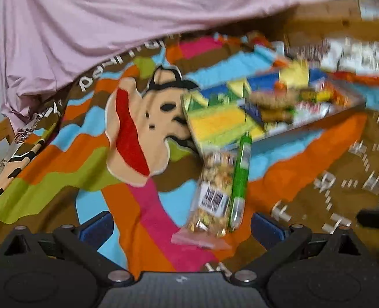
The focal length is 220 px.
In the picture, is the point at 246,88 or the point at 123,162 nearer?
the point at 123,162

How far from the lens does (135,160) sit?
0.37 meters

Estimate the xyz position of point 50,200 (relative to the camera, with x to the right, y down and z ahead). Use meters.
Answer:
(-0.183, 0.060, 0.237)

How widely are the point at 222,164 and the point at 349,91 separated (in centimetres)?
34.8

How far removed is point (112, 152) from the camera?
0.36 meters

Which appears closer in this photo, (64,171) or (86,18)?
(64,171)

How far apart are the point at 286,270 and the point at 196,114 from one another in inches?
17.38

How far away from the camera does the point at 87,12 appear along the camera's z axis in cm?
62.9

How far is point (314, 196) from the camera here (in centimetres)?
21.5

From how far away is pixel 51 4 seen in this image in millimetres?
590

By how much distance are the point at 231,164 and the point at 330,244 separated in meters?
0.20

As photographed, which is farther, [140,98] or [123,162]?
[140,98]

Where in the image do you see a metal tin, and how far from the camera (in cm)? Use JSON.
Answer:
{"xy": [291, 130], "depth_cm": 31.2}

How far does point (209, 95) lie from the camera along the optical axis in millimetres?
513

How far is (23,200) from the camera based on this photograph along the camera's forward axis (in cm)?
24.5

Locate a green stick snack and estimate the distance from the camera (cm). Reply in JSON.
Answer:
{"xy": [241, 180], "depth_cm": 25.5}

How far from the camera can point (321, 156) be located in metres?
0.28

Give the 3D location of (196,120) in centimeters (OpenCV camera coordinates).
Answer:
(1.5, -7.2, 46.0)

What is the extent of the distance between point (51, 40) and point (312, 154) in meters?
0.94
